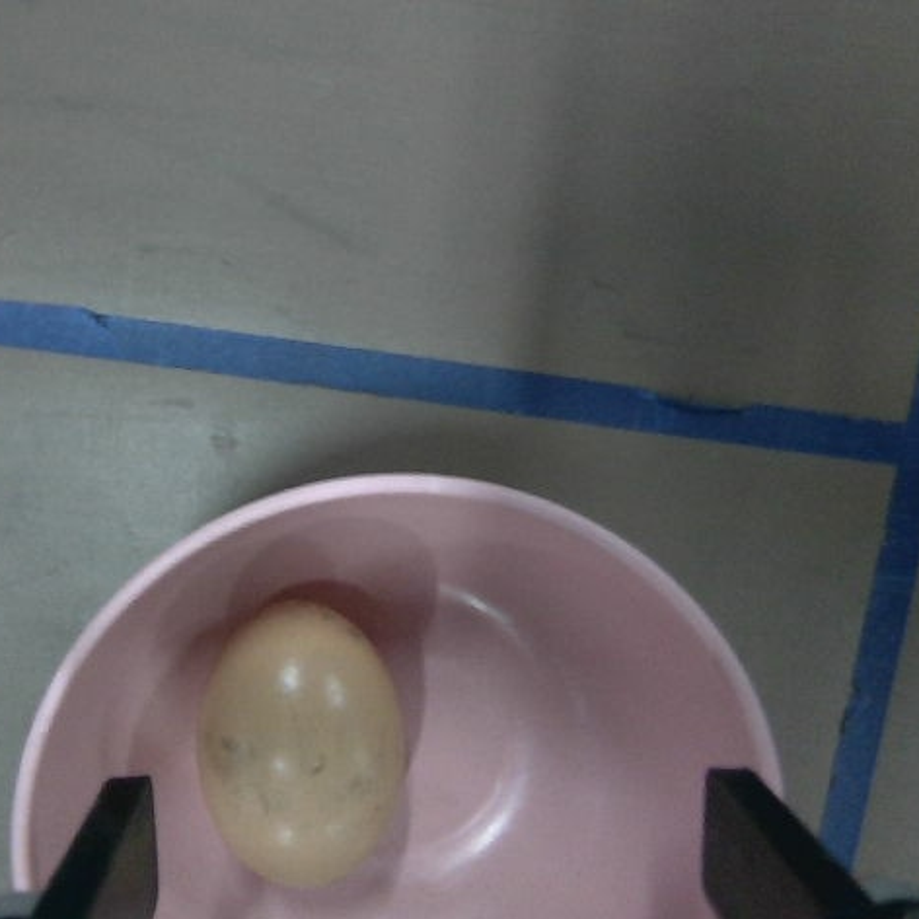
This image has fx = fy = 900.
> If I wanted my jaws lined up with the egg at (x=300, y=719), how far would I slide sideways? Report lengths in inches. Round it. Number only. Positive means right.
-1
